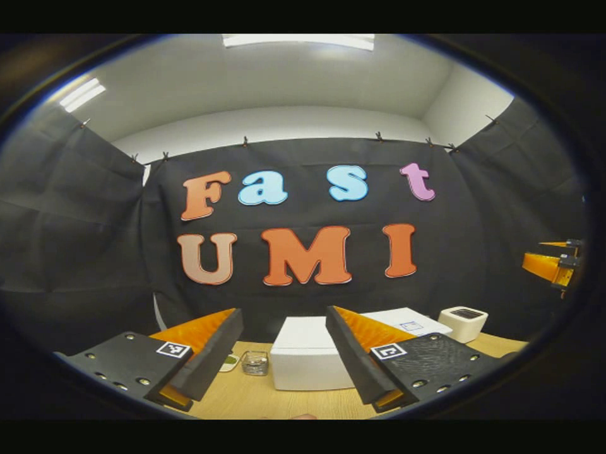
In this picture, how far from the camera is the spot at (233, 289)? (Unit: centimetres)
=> 76.7 centimetres.
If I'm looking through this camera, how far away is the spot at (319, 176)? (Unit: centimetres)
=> 83.1 centimetres.
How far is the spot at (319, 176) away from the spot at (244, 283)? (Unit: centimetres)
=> 59.7 centimetres.
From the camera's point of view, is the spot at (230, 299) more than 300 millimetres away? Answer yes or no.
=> Yes.
